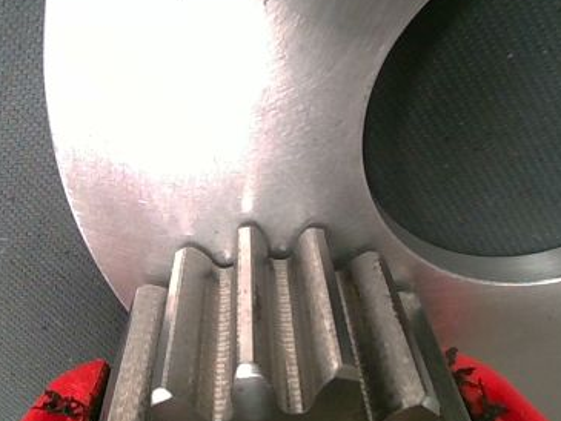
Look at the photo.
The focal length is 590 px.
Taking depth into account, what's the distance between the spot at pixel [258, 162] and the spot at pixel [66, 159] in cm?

Approx. 2.7 centimeters

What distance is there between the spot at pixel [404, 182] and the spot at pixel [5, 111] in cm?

Approx. 6.1 centimeters

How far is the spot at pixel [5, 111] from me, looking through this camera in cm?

Approx. 8.5 centimeters

